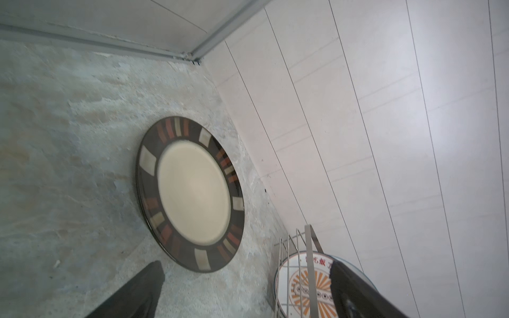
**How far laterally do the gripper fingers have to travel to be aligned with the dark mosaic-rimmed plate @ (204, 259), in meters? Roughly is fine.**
Close to 0.05 m to the left.

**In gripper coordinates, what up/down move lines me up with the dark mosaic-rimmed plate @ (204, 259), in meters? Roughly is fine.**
It's 0.12 m down.

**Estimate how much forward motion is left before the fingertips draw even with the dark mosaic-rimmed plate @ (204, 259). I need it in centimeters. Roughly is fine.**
Around 10 cm forward.

